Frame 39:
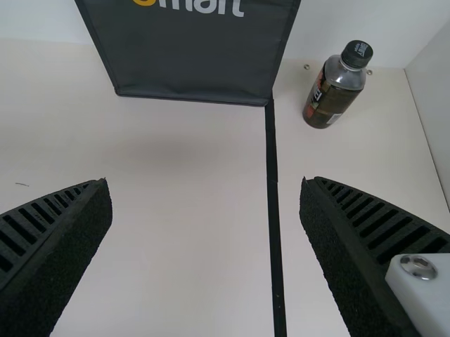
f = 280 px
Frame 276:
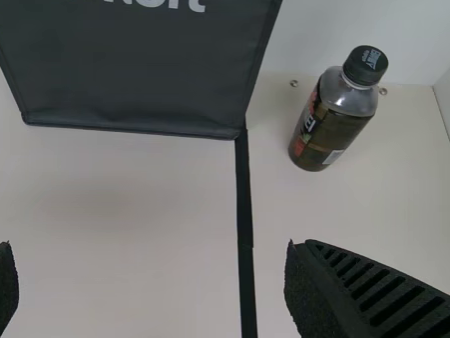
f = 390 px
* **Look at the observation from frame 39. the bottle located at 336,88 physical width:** 7.2 cm
